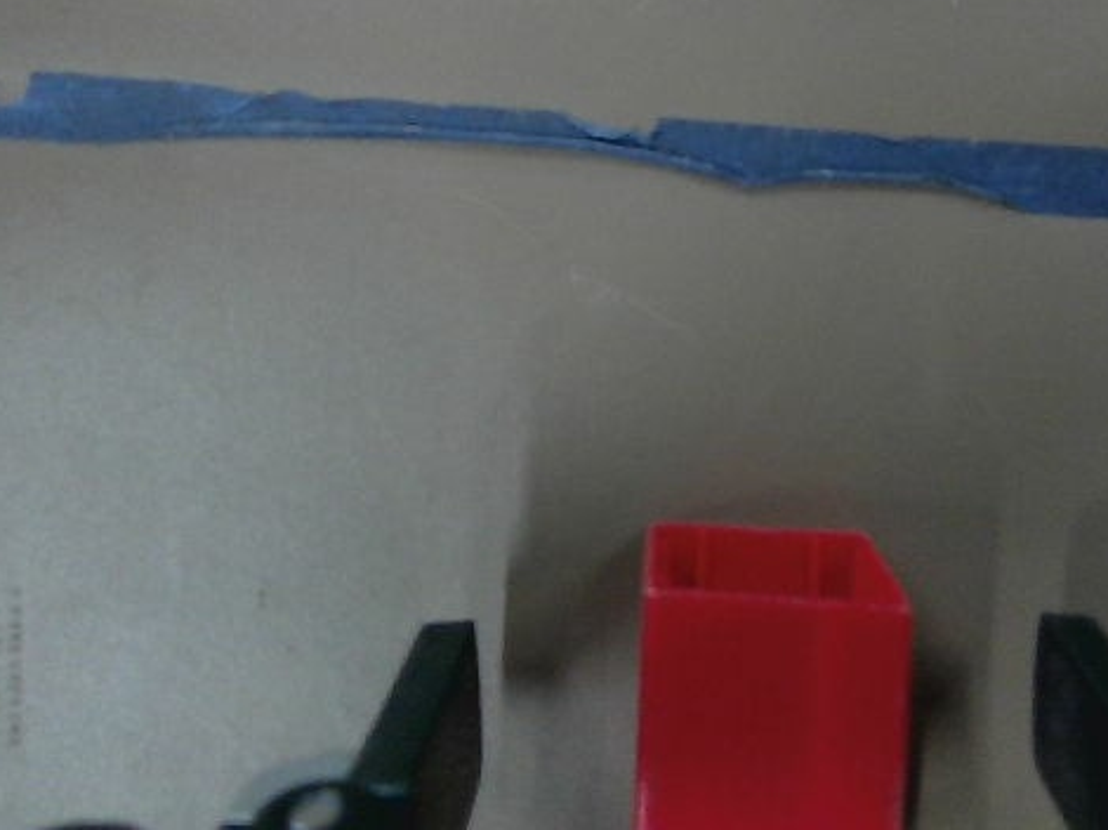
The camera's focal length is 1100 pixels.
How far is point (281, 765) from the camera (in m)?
0.158
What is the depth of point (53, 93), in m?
0.158
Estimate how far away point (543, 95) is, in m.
0.157
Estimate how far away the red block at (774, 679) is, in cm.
12.8
